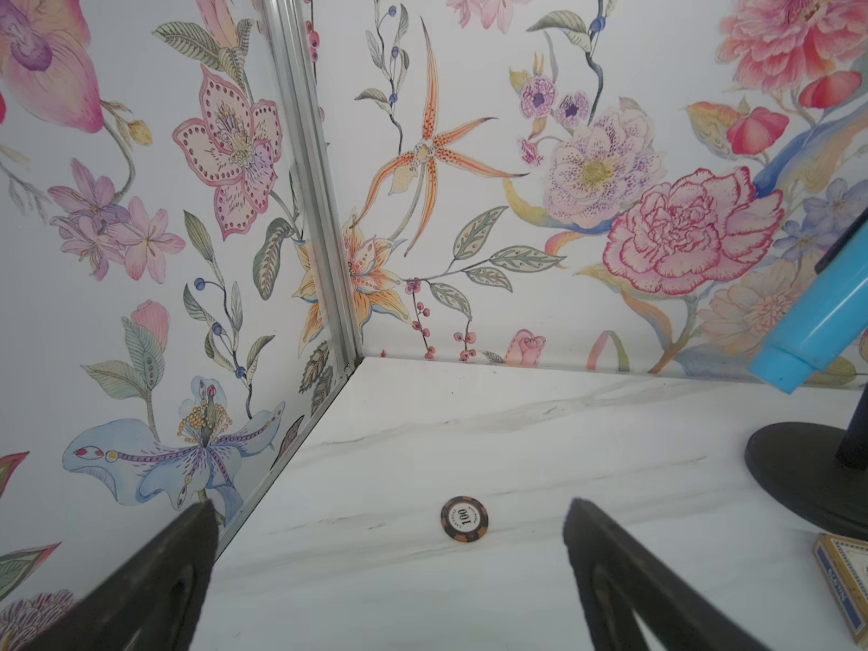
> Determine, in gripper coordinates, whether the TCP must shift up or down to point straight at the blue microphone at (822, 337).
down
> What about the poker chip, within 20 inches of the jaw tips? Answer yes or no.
yes
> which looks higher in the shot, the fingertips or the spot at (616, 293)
the spot at (616, 293)
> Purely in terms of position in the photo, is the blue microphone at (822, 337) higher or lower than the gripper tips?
higher
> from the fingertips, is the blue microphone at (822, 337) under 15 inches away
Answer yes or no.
yes
